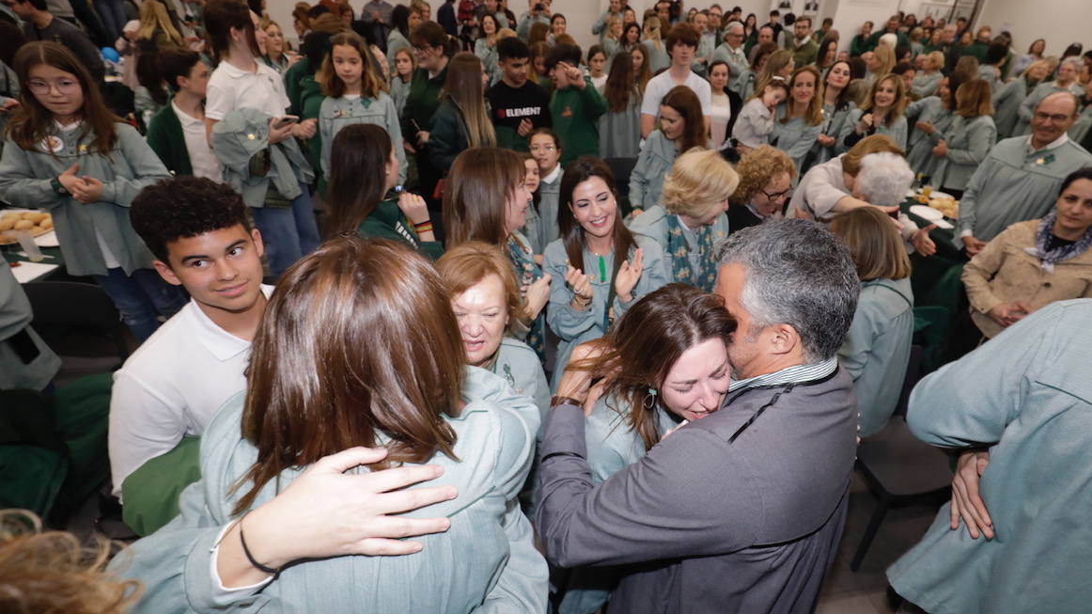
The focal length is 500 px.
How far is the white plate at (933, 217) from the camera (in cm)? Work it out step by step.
Edges: (909, 206), (953, 227)
Physical span ≈ 39.2 cm
Span in the image = √((953 - 909)² + (227 - 206)²) = 49 px
Distance from the camera = focal length × physical span / span in the image = 500 × 39.2 / 49 = 400.0 cm
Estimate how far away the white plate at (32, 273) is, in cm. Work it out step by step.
Edges: (17, 281), (57, 264)
Physical span ≈ 23.3 cm
Span in the image = √((57 - 17)² + (281 - 264)²) = 43 px
Distance from the camera = focal length × physical span / span in the image = 500 × 23.3 / 43 = 270.9 cm
